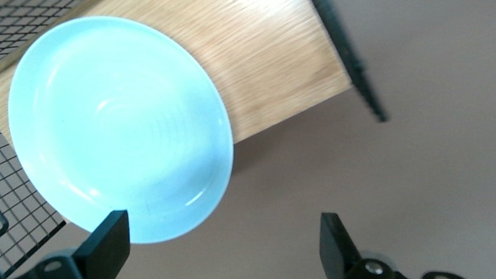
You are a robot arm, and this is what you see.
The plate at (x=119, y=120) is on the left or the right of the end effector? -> Left.
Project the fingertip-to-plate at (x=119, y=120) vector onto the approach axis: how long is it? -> 10.6 cm.
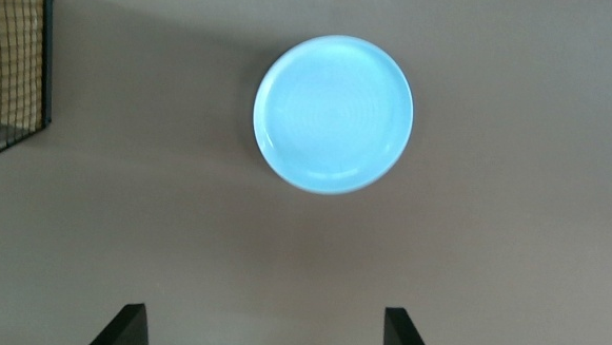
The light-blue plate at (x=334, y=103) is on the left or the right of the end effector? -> Right.
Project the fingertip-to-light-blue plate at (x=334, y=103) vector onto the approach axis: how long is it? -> 33.0 cm.
